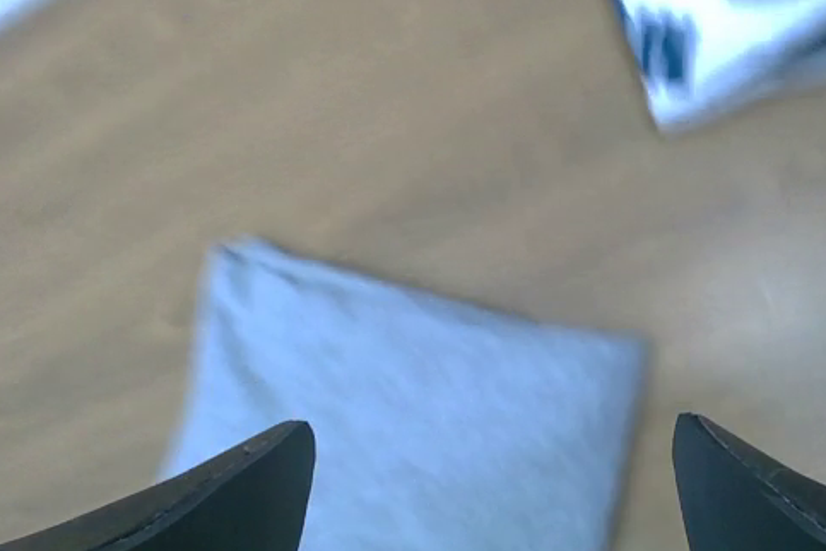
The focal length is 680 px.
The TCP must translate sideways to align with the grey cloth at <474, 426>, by 1.4cm to the left.
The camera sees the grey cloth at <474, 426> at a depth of 33.4cm.
